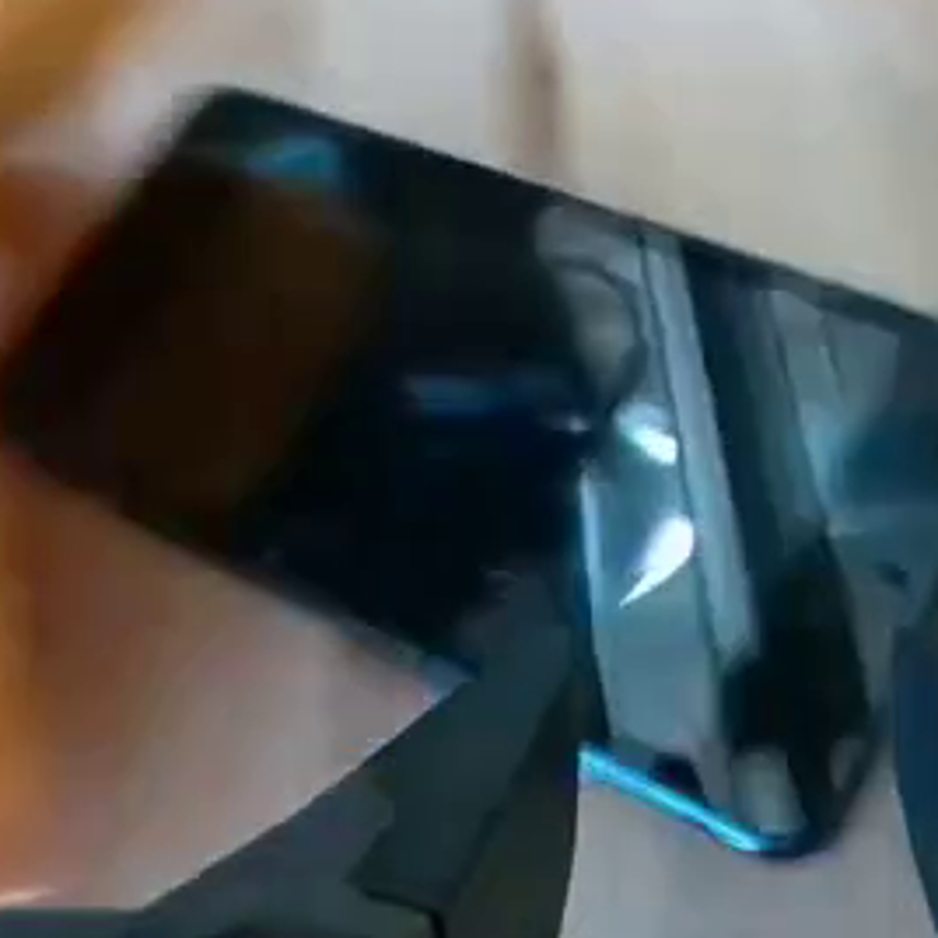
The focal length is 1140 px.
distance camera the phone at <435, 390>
Approximately 6.6 inches.
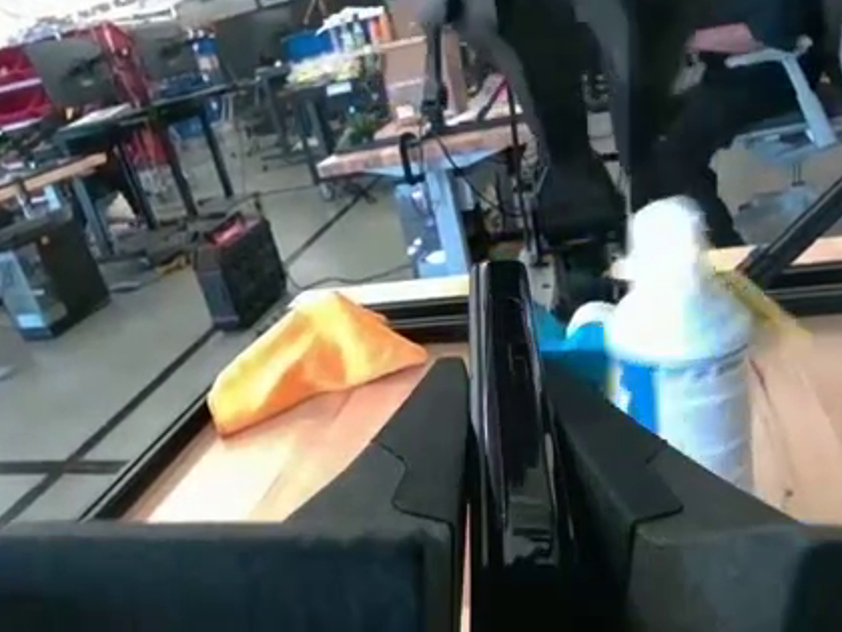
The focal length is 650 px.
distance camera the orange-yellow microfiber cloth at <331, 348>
Approximately 25.9 inches.
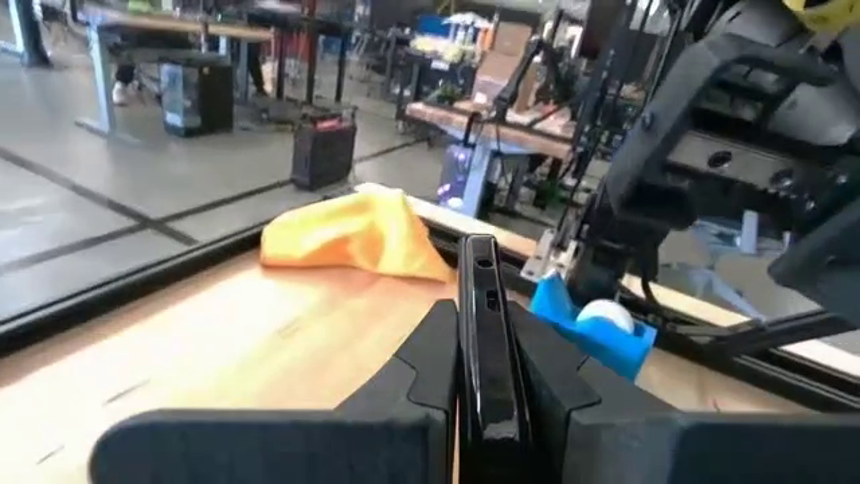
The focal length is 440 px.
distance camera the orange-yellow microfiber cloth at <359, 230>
Approximately 19.9 inches.
